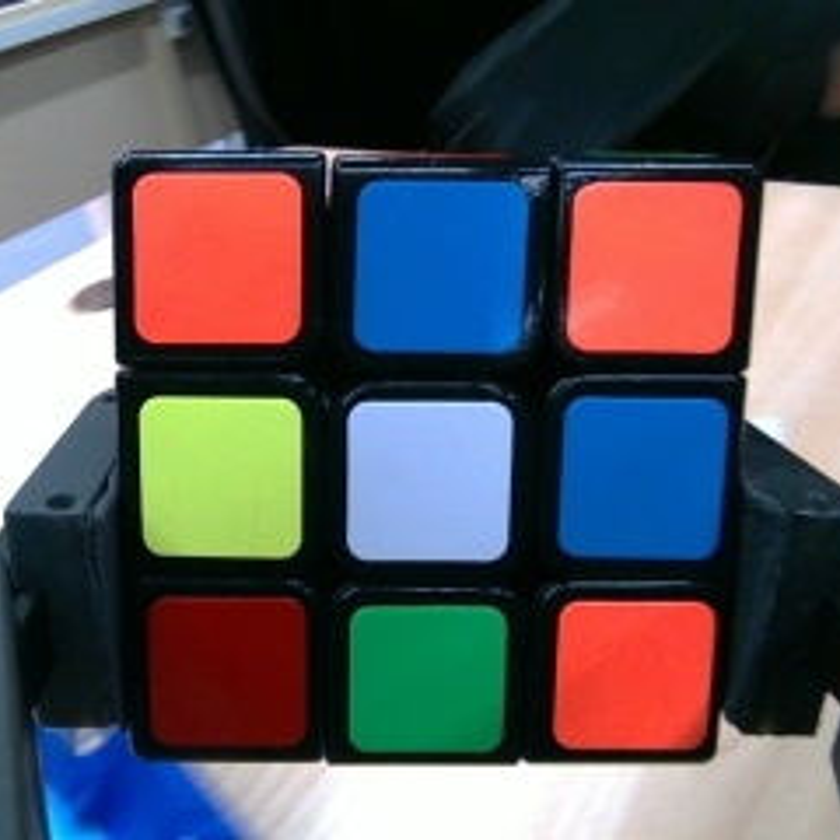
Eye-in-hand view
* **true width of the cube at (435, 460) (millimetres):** 59
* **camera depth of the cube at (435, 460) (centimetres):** 7
